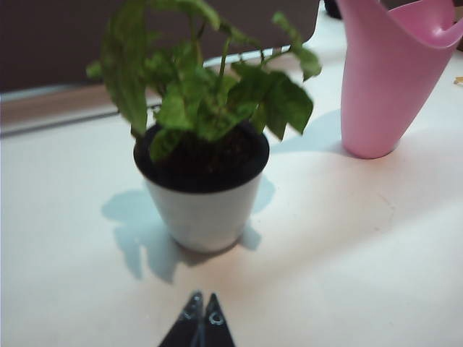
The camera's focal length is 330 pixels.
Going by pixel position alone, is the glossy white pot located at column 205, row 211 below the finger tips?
no
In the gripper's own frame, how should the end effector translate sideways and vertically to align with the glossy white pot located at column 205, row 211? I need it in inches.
0.9 to the left, 3.8 down
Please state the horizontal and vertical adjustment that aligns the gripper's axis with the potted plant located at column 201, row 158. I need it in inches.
1.1 to the left, 2.5 down
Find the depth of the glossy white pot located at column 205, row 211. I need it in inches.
11.9
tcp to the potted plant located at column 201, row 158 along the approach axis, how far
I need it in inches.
8.9
